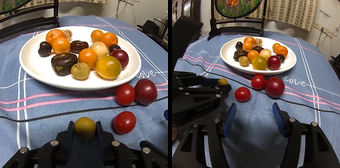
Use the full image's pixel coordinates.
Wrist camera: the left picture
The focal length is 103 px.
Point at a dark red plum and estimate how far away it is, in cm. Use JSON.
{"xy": [146, 92], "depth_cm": 13.1}
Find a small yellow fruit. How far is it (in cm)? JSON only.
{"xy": [85, 128], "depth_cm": 10.5}
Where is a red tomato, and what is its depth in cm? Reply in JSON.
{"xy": [124, 122], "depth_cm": 11.2}
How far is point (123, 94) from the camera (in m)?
0.136
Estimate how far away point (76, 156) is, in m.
0.105
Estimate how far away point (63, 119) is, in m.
0.129
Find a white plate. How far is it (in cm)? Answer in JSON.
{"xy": [31, 65], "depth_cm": 16.3}
